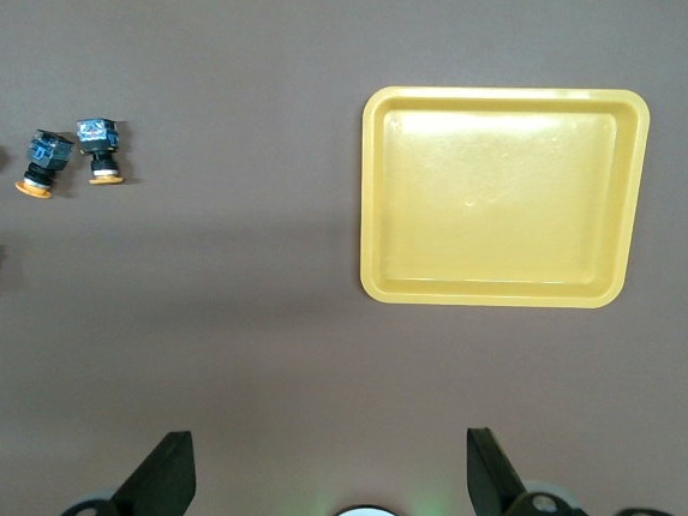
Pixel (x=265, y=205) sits 61 cm from the camera.
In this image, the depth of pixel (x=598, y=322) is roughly 60 cm.
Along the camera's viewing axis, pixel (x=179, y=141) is 60 cm out.
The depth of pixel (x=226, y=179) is 60 cm.
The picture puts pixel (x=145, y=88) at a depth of 59 cm.
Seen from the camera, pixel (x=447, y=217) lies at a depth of 59 cm.
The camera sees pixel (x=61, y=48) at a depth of 58 cm.
